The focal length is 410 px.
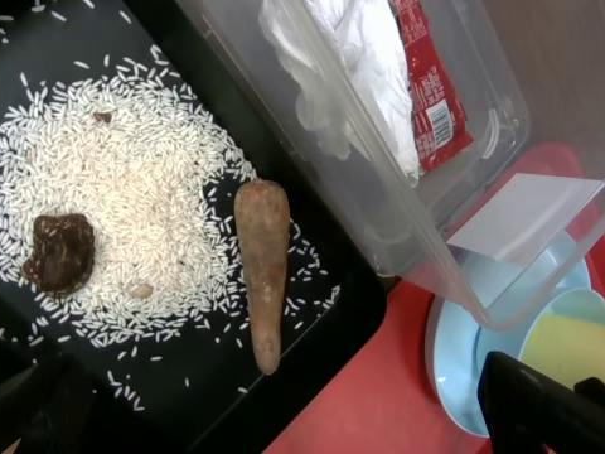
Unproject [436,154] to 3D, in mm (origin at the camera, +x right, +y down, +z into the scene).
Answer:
(95, -52, 295)

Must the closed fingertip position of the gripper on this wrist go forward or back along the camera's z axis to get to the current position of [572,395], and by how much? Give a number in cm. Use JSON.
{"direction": "back", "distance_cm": 2.3}

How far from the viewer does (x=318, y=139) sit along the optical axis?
233 millimetres

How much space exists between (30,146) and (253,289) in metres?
0.140

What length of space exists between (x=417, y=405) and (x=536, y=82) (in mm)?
265

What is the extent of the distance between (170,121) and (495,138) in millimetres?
246

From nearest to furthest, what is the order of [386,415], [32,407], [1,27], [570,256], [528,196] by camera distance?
1. [32,407]
2. [1,27]
3. [570,256]
4. [528,196]
5. [386,415]

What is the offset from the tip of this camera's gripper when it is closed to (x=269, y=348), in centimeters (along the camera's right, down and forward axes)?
(-1.6, 4.2, 15.8)

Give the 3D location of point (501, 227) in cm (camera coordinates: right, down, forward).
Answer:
(12.7, 0.0, 26.7)

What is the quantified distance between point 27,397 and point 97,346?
0.173 metres

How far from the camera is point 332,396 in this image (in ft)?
0.979

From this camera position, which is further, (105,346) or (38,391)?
(105,346)

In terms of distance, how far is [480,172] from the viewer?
32.3 centimetres

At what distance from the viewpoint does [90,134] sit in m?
0.211

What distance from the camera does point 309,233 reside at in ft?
0.882

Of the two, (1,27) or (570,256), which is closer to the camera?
(1,27)

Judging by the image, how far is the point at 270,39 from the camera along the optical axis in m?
0.187

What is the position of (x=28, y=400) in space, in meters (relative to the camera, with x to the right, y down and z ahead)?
(-0.050, 0.032, 0.072)

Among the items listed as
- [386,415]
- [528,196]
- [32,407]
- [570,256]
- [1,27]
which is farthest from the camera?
[386,415]

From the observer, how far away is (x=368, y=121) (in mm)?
169

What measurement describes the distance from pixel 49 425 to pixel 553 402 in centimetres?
9.5

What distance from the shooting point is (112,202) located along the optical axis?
218 mm

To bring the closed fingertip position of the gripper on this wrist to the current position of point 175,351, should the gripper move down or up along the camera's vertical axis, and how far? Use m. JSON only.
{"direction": "down", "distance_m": 0.042}

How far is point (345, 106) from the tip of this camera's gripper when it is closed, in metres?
0.113

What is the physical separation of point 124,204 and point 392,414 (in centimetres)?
25.6

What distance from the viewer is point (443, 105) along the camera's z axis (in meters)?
0.287
